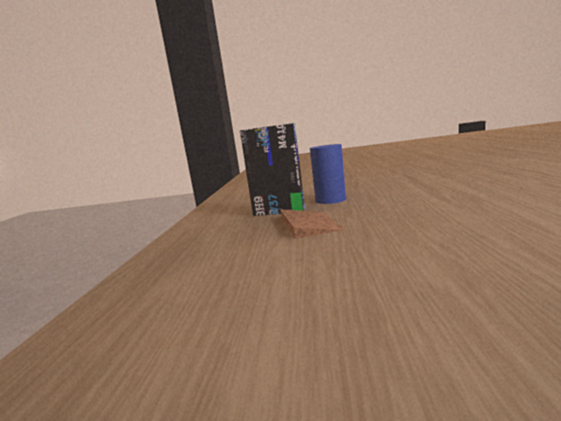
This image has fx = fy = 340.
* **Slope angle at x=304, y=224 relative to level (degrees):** 13 deg
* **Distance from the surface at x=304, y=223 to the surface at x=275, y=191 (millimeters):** 84mm
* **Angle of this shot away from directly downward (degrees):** 76 deg
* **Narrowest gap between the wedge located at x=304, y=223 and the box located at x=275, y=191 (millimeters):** 11mm
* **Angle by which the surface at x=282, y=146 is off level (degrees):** 90 deg
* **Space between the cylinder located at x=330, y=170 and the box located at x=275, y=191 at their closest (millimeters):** 25mm
